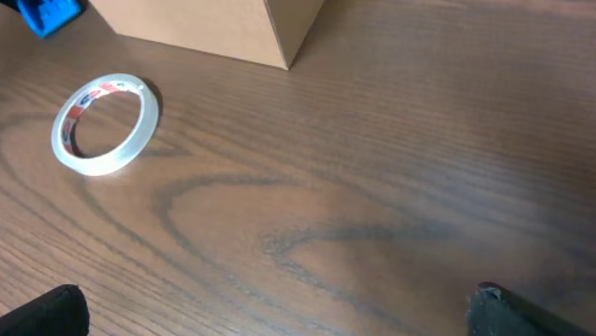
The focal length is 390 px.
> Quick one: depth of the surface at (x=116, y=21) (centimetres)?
35.3 centimetres
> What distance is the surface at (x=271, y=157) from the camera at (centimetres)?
28.6 centimetres
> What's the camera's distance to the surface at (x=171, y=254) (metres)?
0.267 metres
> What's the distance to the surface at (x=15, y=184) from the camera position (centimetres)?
32.1 centimetres
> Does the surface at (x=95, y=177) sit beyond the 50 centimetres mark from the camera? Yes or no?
No
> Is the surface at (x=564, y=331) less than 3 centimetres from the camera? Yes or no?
No
